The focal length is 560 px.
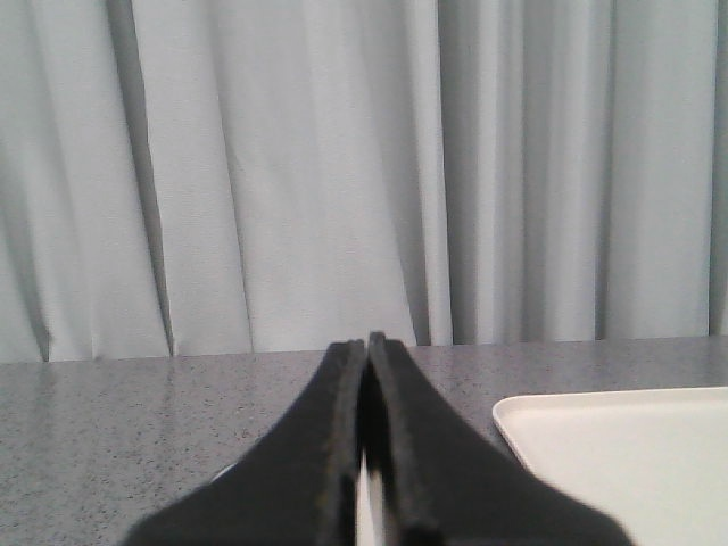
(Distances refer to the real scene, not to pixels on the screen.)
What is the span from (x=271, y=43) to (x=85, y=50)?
0.188 meters

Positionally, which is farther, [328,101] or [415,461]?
[328,101]

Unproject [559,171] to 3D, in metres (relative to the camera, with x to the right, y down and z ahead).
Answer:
(0.227, -0.089, 0.654)

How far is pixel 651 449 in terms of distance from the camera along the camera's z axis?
0.388 m

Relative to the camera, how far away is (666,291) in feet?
2.207

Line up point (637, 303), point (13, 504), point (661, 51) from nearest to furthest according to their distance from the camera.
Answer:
point (13, 504) < point (661, 51) < point (637, 303)

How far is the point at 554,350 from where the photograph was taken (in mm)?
622

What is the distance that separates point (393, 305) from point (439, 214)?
0.388 ft

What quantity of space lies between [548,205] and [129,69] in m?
0.495

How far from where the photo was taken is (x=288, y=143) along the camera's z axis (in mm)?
627

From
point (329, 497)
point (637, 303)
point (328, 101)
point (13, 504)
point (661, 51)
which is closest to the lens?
point (329, 497)

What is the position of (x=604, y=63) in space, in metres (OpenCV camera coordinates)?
(0.276, -0.212, 0.648)

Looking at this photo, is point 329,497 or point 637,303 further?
point 637,303

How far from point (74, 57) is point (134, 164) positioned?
11.9 cm

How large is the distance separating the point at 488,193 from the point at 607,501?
384 millimetres

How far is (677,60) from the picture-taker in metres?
0.634

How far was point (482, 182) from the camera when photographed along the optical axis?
2.140 ft

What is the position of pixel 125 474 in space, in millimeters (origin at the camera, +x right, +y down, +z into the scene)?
(-161, 153, 378)

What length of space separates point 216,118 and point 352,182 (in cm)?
16.1

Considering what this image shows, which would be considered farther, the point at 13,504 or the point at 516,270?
the point at 516,270

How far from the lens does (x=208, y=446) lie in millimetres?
415

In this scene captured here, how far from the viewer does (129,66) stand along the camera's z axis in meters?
0.598

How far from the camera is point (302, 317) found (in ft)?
2.125
